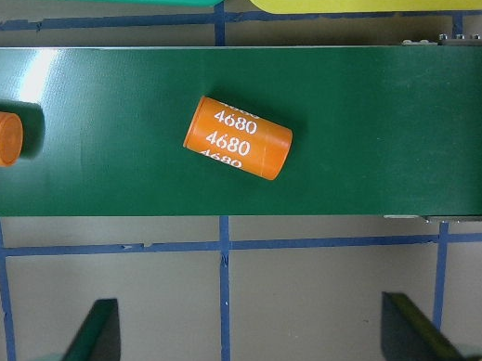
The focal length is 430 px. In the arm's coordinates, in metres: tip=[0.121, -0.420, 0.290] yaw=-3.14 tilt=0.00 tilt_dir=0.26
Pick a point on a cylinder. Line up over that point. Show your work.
Cylinder: at (245, 141)
Going straight down, the gripper lands at: (230, 186)
Gap right in the image ≈ 0.013 m
Gap up in the image ≈ 0.043 m
Image right, in the arm's axes = (cos(yaw), sin(yaw)) = (cos(-3.14), sin(-3.14)) = (-1.000, -0.002)
Image up, in the arm's axes = (-sin(yaw), cos(yaw)) = (0.002, -1.000)
Move = gap right × image right + gap up × image up = 0.013 × (-1.000, -0.002) + 0.043 × (0.002, -1.000) = (-0.013, -0.043) m
New position = tip + move = (0.121, -0.420) + (-0.013, -0.043) = (0.108, -0.463) m
Length of the move = √((-0.013)² + (-0.043)²) = 0.045 m
Lined up already (within 0.02 m)? 0.045 ≥ 0.02, so no
